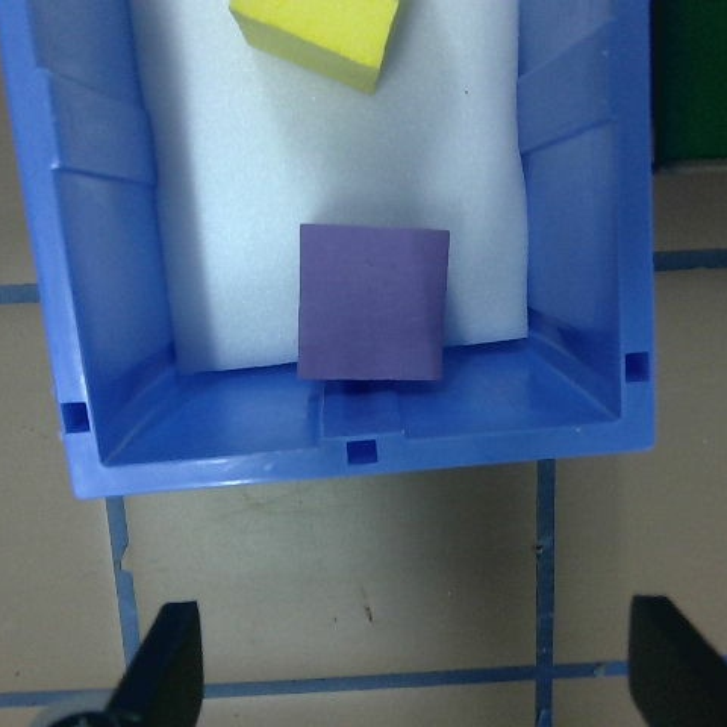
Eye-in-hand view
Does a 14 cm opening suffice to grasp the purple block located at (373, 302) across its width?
yes

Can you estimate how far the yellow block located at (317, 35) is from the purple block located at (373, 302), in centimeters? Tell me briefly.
About 10.2 cm apart.

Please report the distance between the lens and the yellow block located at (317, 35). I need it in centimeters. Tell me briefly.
Close to 26.1 cm.

